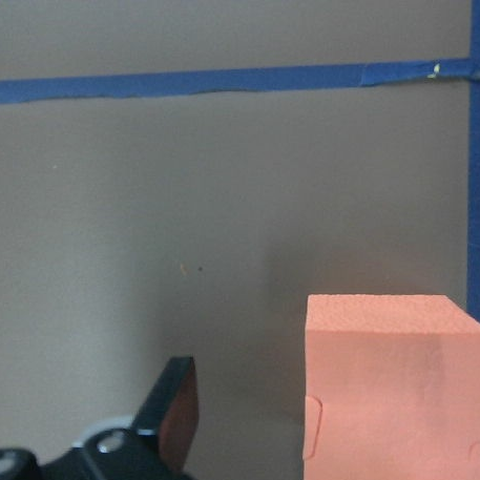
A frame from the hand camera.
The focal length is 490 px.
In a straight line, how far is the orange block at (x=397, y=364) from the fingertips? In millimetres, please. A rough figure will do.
18

